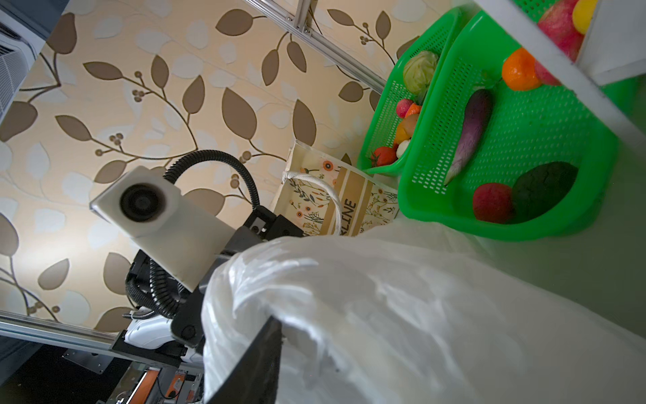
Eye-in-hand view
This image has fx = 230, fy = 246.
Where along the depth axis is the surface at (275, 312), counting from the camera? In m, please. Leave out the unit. 0.087
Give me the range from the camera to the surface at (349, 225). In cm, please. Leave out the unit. 54.3
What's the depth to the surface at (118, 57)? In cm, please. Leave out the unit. 62.0
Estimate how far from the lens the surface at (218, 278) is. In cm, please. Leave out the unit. 11.1
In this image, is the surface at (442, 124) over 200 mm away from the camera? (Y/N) Y
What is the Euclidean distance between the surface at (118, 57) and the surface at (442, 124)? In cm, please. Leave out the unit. 85.0
